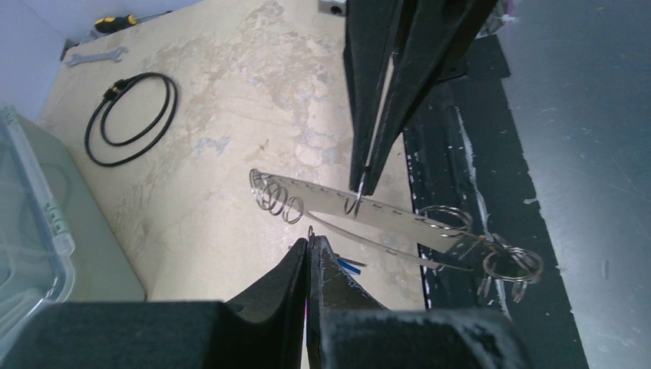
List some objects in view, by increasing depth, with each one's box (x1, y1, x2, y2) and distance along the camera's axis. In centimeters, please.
1. clear plastic container: [0, 108, 75, 361]; 30.6 cm
2. metal wrench: [66, 47, 128, 68]; 69.8 cm
3. yellow black screwdriver: [94, 11, 171, 34]; 71.8 cm

